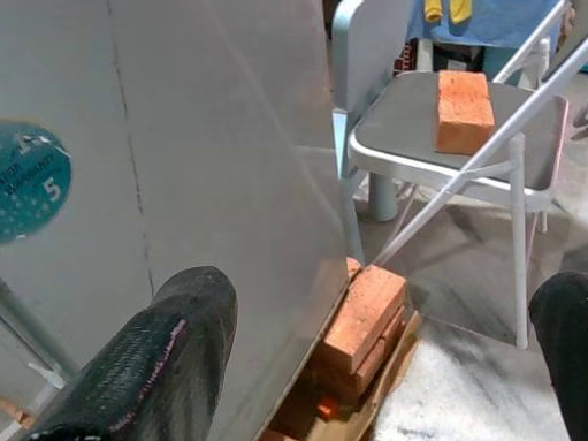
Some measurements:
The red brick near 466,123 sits 29.8in from the camera.
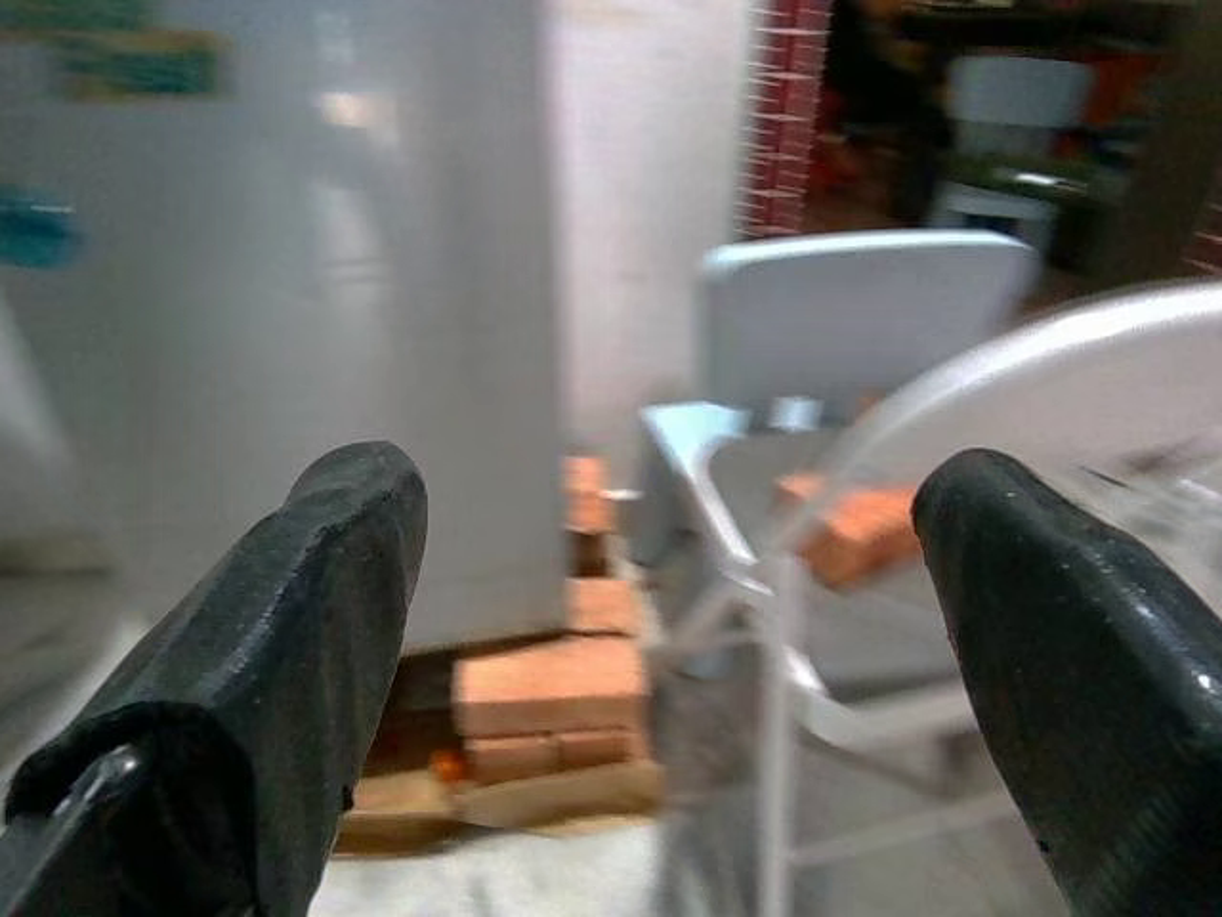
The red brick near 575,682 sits 32.1in from the camera.
